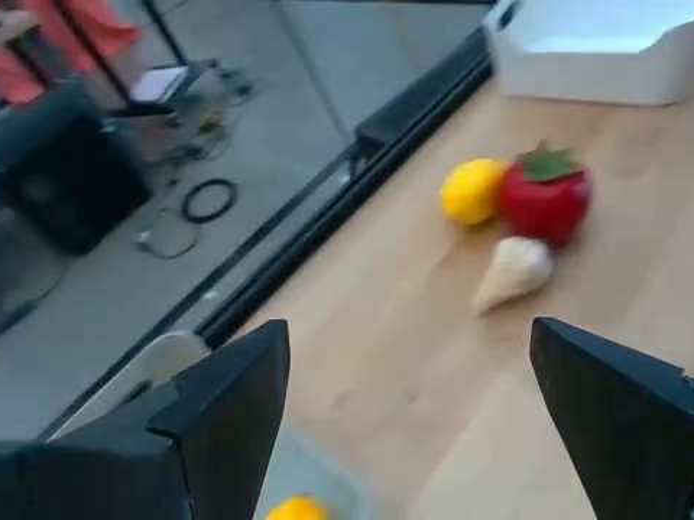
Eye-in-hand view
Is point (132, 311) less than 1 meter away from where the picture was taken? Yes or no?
no
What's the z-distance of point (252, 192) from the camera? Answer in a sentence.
I'd estimate 2.05 meters.
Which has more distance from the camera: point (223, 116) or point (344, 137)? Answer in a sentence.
Point (223, 116) is deeper.
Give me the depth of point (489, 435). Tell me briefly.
About 0.28 meters.
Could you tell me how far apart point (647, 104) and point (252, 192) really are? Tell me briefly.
Straight line: 1.77 meters.
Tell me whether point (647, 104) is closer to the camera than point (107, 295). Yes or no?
yes
